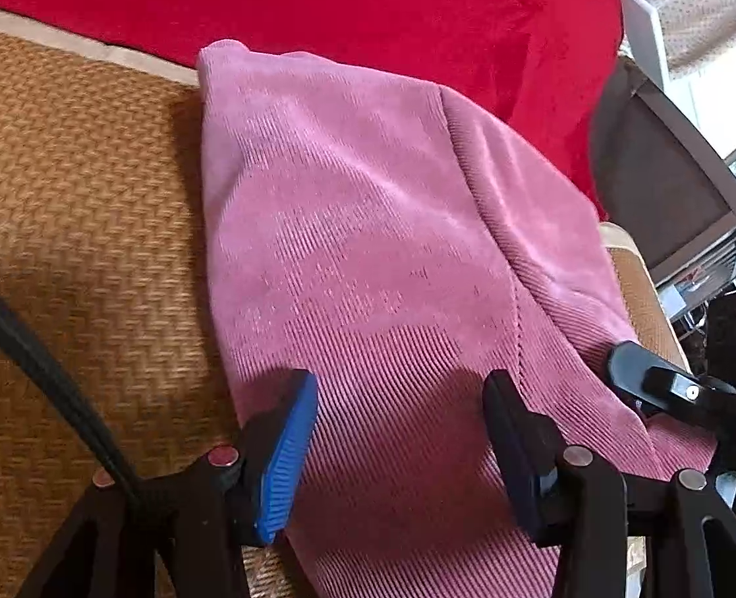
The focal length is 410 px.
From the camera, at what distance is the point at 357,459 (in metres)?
0.12

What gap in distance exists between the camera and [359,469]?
12.1 cm

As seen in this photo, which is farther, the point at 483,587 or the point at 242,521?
the point at 483,587

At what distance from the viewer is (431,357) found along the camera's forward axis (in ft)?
0.44

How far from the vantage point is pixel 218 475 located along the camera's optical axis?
75 millimetres

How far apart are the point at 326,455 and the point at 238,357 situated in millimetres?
46

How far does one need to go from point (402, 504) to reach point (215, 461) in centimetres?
6.1

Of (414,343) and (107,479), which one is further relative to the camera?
(414,343)

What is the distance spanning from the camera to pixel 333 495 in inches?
4.66

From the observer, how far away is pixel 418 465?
0.12m

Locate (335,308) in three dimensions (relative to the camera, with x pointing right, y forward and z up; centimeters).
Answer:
(-1.2, 14.5, -0.3)

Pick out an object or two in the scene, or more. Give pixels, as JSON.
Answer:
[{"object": "woven mat", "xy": [25, 191]}, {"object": "pink garment", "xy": [394, 244]}]

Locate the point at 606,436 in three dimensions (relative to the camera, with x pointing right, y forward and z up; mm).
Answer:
(82, 118, -50)

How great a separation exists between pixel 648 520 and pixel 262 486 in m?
0.08

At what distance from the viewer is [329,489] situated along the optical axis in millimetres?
120

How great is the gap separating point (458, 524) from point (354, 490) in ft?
0.11

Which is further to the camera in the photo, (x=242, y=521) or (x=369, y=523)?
(x=369, y=523)

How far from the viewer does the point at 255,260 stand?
0.503 feet
